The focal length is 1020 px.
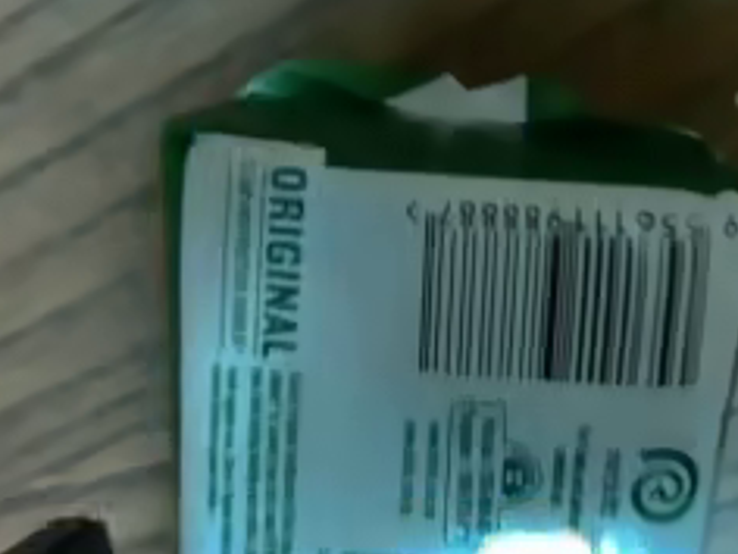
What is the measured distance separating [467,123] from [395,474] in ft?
0.114

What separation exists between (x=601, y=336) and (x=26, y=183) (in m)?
0.075

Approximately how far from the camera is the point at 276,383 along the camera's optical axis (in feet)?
0.292

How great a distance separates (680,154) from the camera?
0.320 ft

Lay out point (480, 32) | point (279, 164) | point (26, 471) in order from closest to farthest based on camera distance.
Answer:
point (279, 164) < point (480, 32) < point (26, 471)

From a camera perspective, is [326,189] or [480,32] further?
[480,32]

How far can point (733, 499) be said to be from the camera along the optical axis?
124 mm

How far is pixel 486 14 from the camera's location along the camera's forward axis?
10.9 centimetres

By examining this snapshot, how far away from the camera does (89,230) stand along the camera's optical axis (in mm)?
126

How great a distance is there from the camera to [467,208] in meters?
0.083

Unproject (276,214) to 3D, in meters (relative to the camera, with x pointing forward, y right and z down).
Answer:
(0.085, -0.007, -0.005)

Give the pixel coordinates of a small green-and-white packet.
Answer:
(448, 442)

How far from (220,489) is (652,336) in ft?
0.132

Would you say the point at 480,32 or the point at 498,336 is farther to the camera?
the point at 480,32

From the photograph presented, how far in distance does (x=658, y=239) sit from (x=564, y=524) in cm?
2.6

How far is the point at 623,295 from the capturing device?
0.084 m

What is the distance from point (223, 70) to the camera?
0.116 m

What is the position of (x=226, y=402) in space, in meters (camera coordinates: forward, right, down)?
(0.090, -0.012, 0.011)
